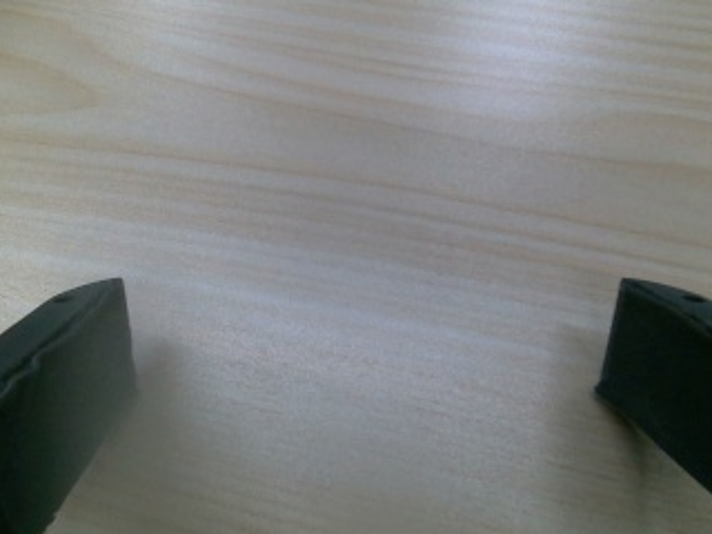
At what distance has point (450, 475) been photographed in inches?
3.72

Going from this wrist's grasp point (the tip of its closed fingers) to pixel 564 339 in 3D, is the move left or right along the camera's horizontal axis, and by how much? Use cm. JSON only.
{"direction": "right", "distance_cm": 4.4}

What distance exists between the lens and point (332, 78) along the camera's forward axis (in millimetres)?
137

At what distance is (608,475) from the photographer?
97 millimetres

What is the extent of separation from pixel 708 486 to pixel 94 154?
0.142 meters

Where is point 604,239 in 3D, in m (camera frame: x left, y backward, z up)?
(-0.059, -0.120, 0.007)

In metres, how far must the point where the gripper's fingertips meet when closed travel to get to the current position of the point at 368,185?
0.029

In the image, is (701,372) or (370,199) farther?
(370,199)

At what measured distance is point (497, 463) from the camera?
96mm

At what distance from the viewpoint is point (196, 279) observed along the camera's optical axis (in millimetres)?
108

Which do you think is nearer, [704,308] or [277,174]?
[704,308]

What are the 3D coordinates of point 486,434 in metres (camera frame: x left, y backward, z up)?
(-0.026, -0.098, -0.034)

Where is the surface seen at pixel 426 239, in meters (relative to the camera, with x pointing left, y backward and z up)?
(-0.016, -0.117, 0.007)

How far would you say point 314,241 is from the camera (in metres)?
0.115

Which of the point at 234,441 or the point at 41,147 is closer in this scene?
the point at 234,441

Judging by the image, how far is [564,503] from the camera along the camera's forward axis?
94 millimetres

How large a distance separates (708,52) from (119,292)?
174mm

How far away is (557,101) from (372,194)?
62 mm

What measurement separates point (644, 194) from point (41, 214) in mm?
150

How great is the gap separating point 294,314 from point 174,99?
72 mm

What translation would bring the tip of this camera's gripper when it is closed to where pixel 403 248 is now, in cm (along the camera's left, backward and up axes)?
(-1.0, -0.3, 1.1)

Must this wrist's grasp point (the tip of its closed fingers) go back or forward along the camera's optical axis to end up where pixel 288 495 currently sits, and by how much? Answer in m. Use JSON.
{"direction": "back", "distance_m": 0.022}

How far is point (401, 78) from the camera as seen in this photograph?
13.9 cm

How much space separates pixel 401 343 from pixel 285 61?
8.9cm

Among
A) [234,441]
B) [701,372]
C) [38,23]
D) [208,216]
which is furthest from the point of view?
[38,23]

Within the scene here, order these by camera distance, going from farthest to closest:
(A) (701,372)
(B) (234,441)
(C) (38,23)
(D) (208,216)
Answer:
(C) (38,23)
(D) (208,216)
(B) (234,441)
(A) (701,372)

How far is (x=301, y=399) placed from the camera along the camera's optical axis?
3.88 inches
